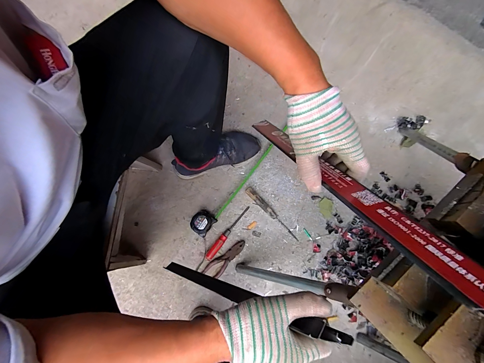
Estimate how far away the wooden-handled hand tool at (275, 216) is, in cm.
72.8
